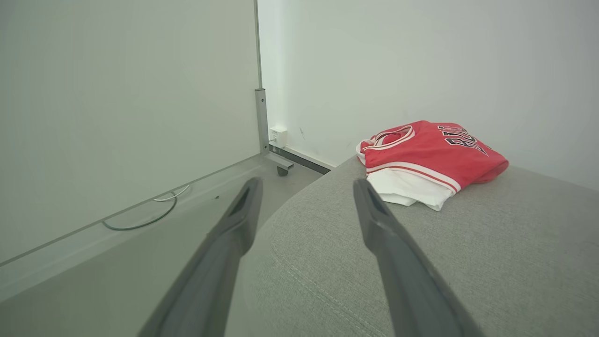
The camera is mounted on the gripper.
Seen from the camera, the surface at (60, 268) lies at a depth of 63.7 centimetres.
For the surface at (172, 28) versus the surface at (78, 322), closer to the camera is the surface at (78, 322).
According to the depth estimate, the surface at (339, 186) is 39.8 centimetres from the camera.
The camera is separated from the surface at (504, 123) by 58.6 centimetres.
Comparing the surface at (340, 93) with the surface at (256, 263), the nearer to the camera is the surface at (256, 263).
